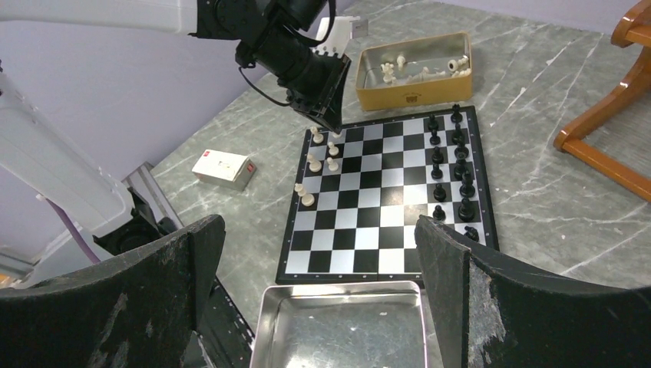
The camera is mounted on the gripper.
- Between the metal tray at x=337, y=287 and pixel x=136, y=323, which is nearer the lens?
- pixel x=136, y=323
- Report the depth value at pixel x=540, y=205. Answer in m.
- 0.412 m
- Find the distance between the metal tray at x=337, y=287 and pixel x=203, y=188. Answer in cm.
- 35.0 cm
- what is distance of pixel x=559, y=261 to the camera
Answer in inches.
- 14.6 in
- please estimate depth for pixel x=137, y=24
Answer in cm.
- 31.3 cm
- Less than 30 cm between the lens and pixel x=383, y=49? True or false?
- false
